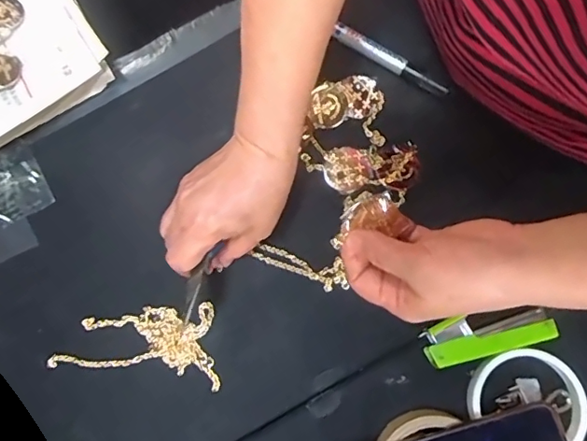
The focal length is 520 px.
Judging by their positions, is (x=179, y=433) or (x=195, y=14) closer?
(x=179, y=433)

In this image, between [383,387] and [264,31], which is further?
[383,387]

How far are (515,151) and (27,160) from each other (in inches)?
17.60

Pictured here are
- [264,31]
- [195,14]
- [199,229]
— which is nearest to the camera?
[264,31]

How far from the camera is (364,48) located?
47.8cm

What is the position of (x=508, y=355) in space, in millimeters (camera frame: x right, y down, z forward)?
(169, 106, 410)

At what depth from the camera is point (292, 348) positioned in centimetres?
44.0

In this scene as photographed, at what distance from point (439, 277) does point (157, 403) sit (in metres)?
0.26

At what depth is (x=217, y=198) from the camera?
376 millimetres

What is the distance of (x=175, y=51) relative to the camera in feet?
1.64

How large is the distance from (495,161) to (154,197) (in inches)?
12.39

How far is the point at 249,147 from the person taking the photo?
381 millimetres

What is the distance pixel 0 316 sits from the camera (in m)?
0.45

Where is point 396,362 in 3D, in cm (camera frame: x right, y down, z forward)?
(8.5, 11.8, 43.0)

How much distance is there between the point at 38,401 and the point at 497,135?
0.46 m

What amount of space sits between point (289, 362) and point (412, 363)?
0.333 ft

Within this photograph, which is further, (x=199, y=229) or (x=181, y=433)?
(x=181, y=433)

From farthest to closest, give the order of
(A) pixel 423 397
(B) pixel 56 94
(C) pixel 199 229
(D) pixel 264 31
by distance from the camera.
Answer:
(B) pixel 56 94 > (A) pixel 423 397 > (C) pixel 199 229 > (D) pixel 264 31

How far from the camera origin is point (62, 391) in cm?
42.8

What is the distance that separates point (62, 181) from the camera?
0.47 metres

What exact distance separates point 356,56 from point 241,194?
0.19 m

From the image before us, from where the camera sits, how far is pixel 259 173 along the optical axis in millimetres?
378

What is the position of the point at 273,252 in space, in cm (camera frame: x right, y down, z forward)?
(-1.7, 2.8, 45.4)
